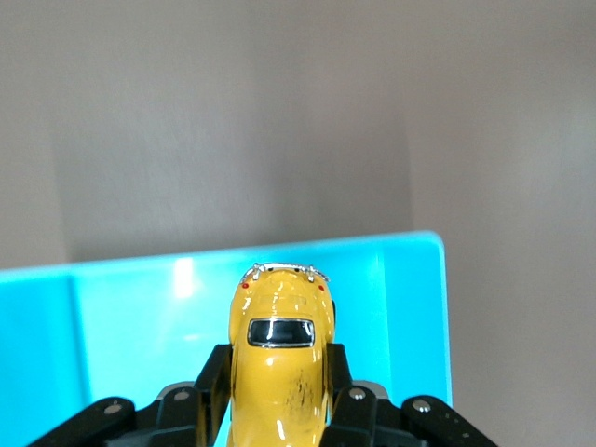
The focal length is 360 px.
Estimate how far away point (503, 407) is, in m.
0.40
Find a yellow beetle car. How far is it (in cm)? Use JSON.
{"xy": [282, 312], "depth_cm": 14.4}
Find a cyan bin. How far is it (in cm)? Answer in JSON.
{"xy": [127, 328], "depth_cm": 33.2}
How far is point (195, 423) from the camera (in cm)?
10.0
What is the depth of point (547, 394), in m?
0.41
